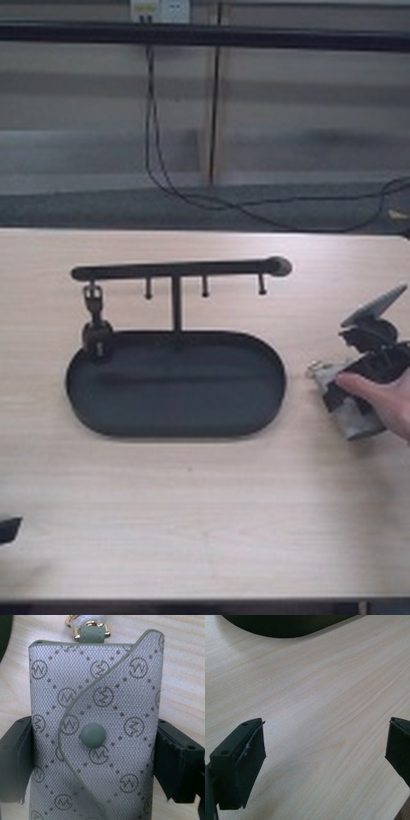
In three-dimensional space, how far apart are the surface at x=56, y=727 and the grey patterned key pouch seen at x=96, y=726? 1.7 cm.
Distance of the grey patterned key pouch seen at x=96, y=726 from the lens? 7.8 cm.
Is the surface at x=160, y=795 or is the surface at x=89, y=766 the farther one from the camera? The surface at x=160, y=795.
